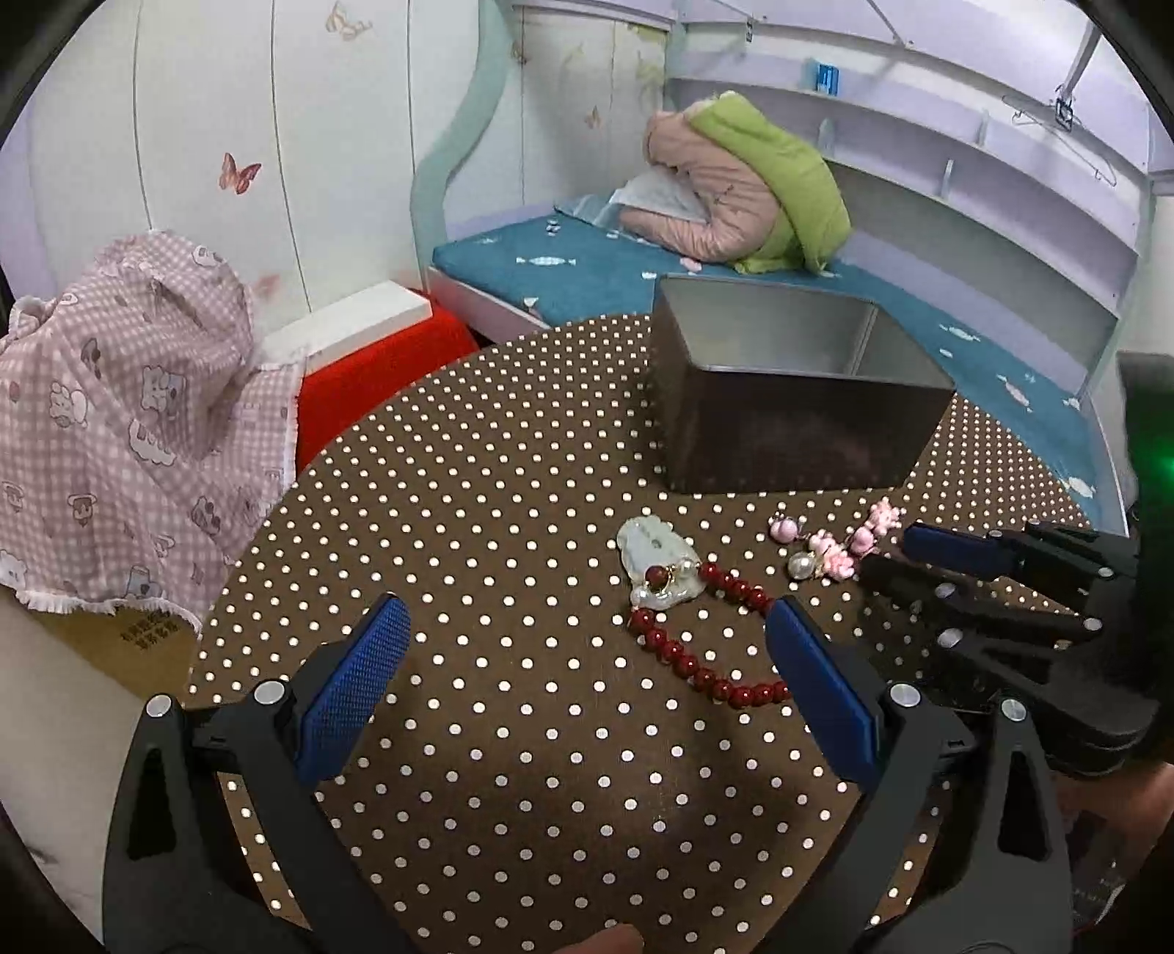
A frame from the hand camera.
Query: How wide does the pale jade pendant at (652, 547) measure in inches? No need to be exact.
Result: 1 inch.
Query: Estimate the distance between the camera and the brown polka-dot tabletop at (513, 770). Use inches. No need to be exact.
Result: 5 inches.
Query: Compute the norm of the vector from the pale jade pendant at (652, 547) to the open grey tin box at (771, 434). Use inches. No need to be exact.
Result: 3 inches.
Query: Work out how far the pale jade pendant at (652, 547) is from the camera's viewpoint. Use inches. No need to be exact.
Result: 7 inches.
